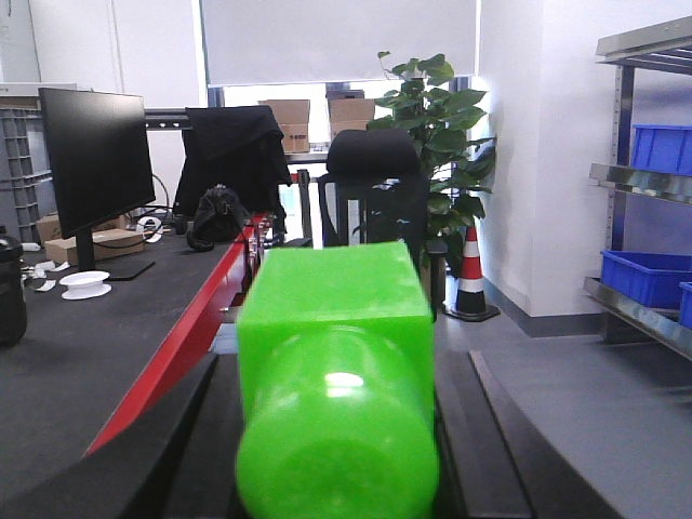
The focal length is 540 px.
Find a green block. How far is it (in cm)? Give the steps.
Location: (331, 304)
Opposite edges: (240, 380), (434, 380)
Apparent span = 434 - 240 = 194 px
Real span ≈ 3.2 cm
Distance = focal length * real span / apparent span = 540 * 3.2 / 194 = 8.9 cm
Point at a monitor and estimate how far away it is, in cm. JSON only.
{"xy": [96, 162], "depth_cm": 135.3}
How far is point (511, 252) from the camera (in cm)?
277.7
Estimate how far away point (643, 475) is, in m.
1.669
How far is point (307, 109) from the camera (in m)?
2.838
